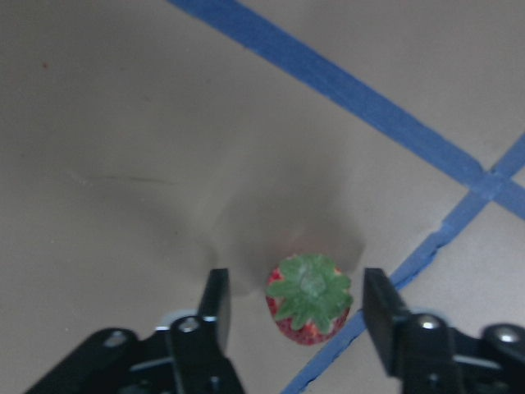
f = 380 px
> To grasp the strawberry, what opening width is needed in mm? Leave out the unit.
31
> i need the depth for the strawberry
Answer in mm. Leave out the unit.
128
